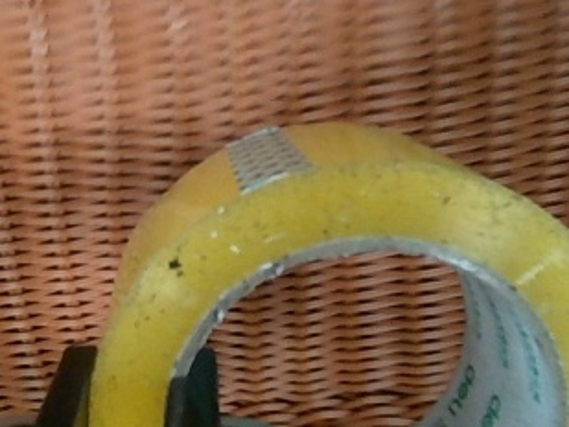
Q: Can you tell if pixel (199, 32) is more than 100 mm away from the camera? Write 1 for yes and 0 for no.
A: 1
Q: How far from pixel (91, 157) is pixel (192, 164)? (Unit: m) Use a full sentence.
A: The distance separating pixel (192, 164) and pixel (91, 157) is roughly 0.036 m.
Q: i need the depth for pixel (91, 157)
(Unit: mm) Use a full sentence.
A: From the viewpoint of this photo, pixel (91, 157) is 244 mm away.
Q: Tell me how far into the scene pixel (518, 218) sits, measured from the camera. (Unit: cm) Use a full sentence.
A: From the lens, pixel (518, 218) is about 13.6 cm away.
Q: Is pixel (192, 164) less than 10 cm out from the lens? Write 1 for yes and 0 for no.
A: 0
